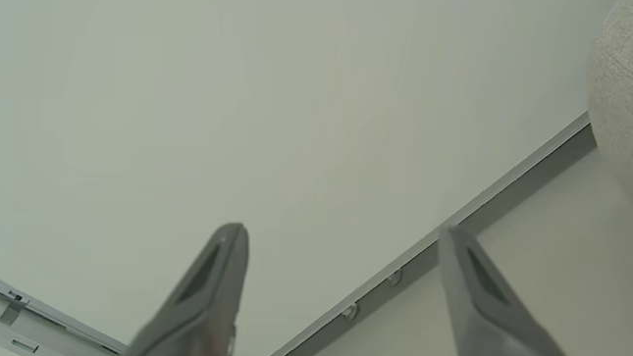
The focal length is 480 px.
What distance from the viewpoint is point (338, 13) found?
1.917ft

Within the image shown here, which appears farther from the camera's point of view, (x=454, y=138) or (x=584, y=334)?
(x=454, y=138)

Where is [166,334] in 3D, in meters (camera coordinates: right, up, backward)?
(-0.025, -0.026, -0.079)

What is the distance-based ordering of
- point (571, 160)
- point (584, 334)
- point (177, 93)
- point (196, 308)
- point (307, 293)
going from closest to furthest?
point (196, 308) → point (584, 334) → point (177, 93) → point (571, 160) → point (307, 293)

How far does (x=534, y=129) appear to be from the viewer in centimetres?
66.8

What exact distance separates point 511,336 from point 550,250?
653 millimetres

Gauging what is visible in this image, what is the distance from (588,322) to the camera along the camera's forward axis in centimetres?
55.1

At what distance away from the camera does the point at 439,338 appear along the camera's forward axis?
711 millimetres

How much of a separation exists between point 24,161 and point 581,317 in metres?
0.74

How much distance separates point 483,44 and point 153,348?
61.3cm

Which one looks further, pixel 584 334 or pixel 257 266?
pixel 257 266

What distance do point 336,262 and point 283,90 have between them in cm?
30.1

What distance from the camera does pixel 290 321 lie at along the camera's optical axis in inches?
33.20

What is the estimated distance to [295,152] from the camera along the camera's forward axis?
675 millimetres

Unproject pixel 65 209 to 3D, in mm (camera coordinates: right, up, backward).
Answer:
(-364, -46, -701)

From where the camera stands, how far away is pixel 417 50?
0.61 metres

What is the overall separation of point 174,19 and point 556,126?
52.4 cm

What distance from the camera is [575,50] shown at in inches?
24.20

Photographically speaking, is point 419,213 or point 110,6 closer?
point 110,6

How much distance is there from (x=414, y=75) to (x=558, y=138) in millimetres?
236

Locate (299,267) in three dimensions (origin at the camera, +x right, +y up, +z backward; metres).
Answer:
(-0.026, -0.147, -0.780)

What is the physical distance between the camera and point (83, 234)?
728 millimetres

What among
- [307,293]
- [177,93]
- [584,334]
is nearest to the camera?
[584,334]
